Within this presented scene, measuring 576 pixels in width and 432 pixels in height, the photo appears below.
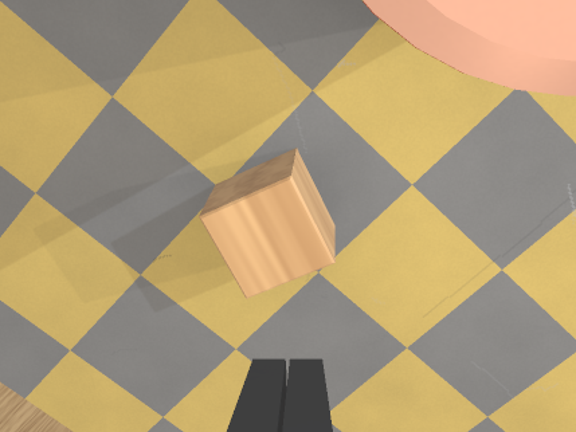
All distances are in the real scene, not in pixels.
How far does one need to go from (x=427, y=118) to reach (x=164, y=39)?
8.0 centimetres

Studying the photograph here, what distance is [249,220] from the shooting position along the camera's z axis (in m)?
0.172

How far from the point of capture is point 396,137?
18.9 centimetres

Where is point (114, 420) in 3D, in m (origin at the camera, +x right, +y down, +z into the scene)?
(-0.066, 0.078, 0.237)

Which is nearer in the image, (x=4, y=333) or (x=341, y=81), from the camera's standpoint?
(x=341, y=81)

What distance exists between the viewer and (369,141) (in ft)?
0.625

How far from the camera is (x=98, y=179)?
0.659 ft

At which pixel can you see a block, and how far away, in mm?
(270, 224), 172 mm

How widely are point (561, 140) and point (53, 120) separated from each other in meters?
0.154

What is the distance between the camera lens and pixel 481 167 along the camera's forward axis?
0.191 meters

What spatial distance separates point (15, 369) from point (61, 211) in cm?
6.9

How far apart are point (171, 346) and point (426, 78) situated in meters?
0.126

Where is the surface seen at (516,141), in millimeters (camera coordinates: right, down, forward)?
(69, -22, 187)

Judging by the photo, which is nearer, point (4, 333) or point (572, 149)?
point (572, 149)

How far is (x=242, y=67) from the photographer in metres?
0.185

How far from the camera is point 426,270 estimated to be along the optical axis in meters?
0.205

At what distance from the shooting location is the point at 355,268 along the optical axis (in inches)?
8.14
